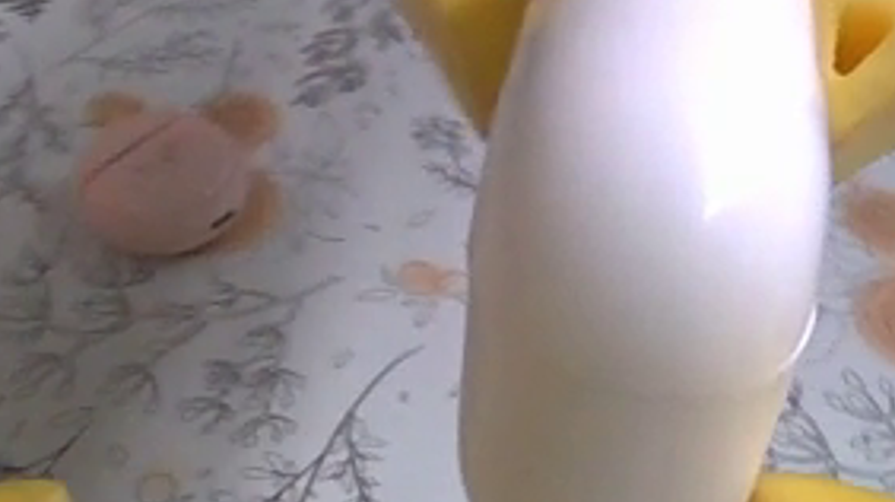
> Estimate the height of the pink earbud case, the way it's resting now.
It's 2.1 cm tall.
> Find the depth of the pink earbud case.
34.5 cm or so.
